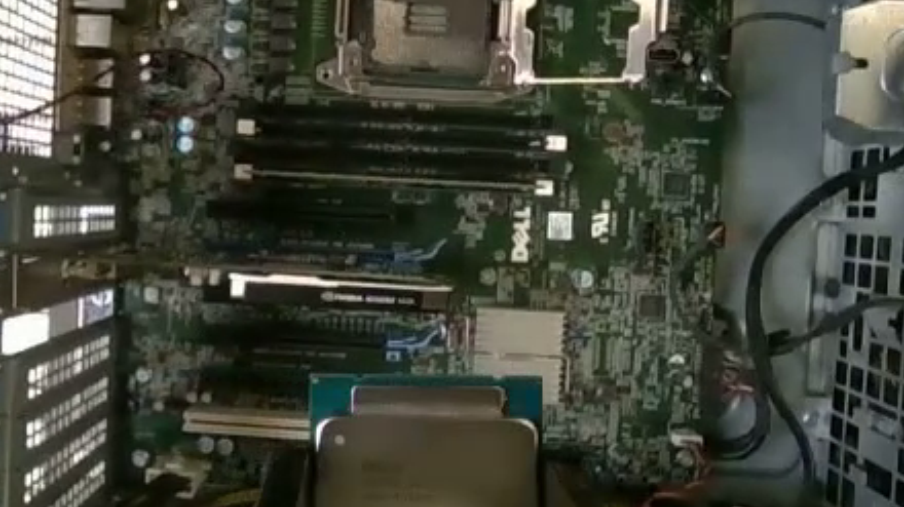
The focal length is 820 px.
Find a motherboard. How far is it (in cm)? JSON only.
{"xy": [413, 140], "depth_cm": 38.8}
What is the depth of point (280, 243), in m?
0.39
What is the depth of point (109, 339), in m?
0.39
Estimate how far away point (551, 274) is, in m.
0.39
